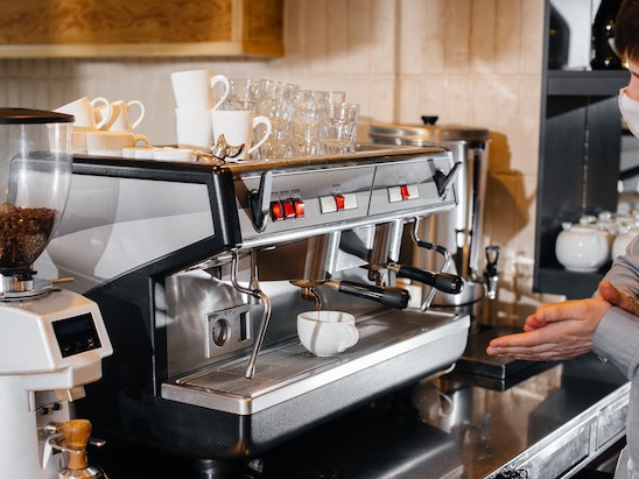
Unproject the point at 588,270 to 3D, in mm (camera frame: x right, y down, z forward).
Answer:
(656, 77, 2396)

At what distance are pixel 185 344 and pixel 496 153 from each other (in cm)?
147

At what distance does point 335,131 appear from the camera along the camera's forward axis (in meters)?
1.86

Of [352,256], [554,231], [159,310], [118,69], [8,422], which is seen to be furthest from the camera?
[118,69]

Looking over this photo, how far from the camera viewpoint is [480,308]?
2.57 m

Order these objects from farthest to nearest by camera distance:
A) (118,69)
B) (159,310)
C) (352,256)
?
1. (118,69)
2. (352,256)
3. (159,310)

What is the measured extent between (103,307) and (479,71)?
5.16ft

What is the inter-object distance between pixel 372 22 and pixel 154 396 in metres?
1.71

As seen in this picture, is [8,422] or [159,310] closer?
[8,422]

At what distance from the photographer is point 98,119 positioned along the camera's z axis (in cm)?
182

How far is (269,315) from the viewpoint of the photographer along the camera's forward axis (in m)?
1.60

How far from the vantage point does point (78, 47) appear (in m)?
3.13

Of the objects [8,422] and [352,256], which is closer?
[8,422]

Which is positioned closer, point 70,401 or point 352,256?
point 70,401

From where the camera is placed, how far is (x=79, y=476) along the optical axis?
1259 millimetres

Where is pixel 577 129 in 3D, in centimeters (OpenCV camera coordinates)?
(66, -28, 252)

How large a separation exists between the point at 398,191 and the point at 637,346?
0.54 m

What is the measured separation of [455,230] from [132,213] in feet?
3.93

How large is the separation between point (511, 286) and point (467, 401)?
2.84 feet

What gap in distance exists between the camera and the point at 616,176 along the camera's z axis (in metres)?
2.60

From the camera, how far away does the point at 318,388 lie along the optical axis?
155 cm

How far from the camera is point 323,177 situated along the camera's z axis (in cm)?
158

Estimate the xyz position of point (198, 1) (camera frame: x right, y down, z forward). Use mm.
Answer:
(-360, -709, 2920)
